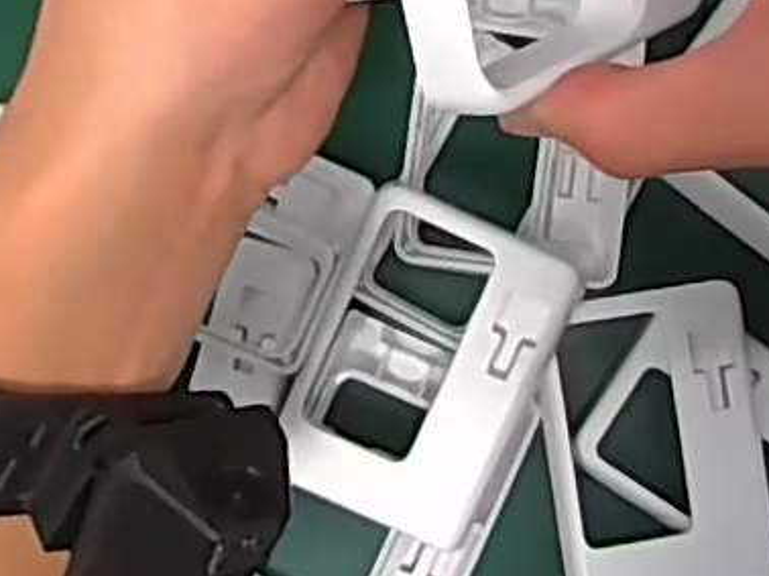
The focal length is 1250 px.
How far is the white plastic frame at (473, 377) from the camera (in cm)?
36.2
